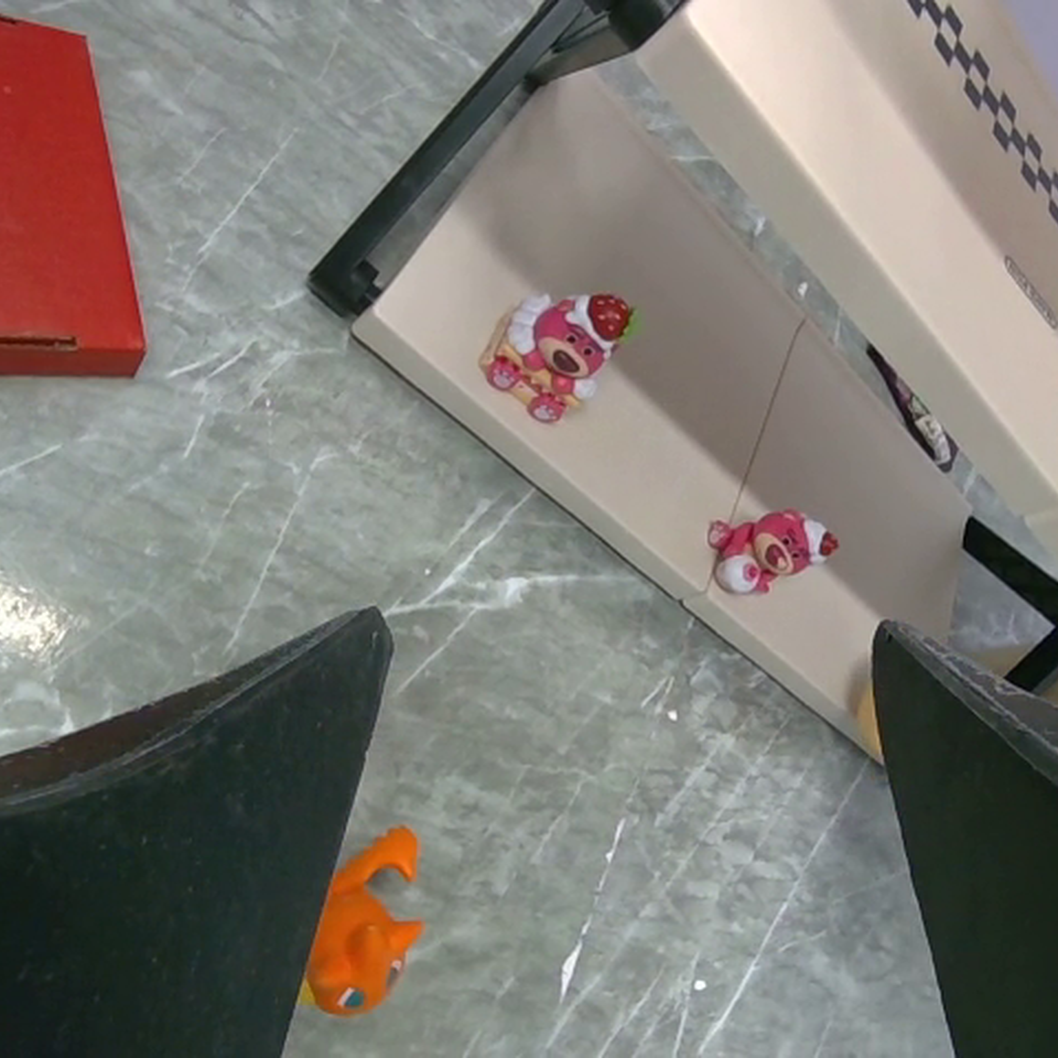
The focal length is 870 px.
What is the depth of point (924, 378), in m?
0.31
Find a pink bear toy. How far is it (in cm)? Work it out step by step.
Position in the image: (763, 549)
Edge pixels: (720, 559), (835, 541)
Span in the image = √((835 - 720)² + (559 - 541)²) = 116 px
Real span ≈ 6.4 cm
Distance = focal length × real span / span in the image = 870 × 6.4 / 116 = 48.0 cm
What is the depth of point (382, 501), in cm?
39.7
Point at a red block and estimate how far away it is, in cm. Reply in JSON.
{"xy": [49, 303], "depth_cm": 30.2}
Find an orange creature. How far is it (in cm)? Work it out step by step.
Position in the image: (362, 946)
Edge pixels: (344, 1015), (400, 827)
Span in the image = √((400 - 344)² + (1015 - 827)²) = 196 px
Real span ≈ 6.9 cm
Distance = focal length × real span / span in the image = 870 × 6.9 / 196 = 30.6 cm
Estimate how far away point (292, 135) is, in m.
0.41
